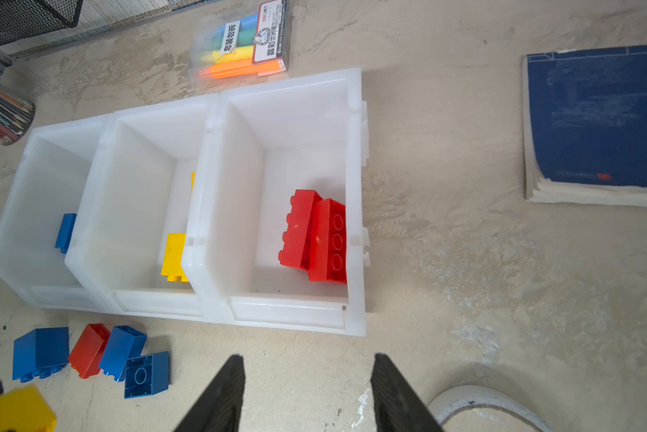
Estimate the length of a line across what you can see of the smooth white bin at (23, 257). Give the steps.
Physical size ≈ 18.4 cm
Opposite edges: (43, 307), (49, 126)
Size in the image = √((49 - 43)² + (307 - 126)²) = 181 px
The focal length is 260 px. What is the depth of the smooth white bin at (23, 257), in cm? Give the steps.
Depth = focal length × physical size / size in the image = 260 × 18.4 / 181 = 26.4 cm
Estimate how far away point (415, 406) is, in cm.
7.0
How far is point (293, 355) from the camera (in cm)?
23.3
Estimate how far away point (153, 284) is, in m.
0.288
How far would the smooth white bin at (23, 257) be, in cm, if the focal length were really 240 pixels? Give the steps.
Depth = focal length × physical size / size in the image = 240 × 18.4 / 181 = 24.4 cm
